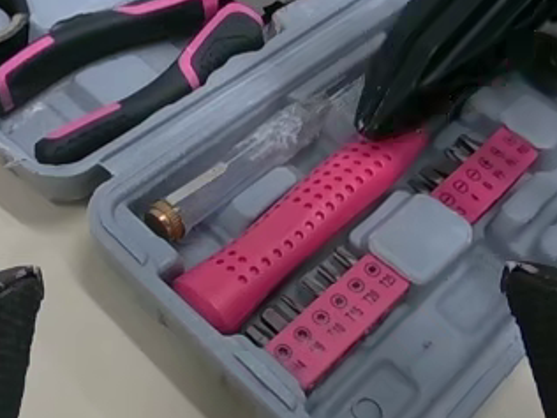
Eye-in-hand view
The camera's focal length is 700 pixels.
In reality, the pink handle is 1.9 centimetres wide.
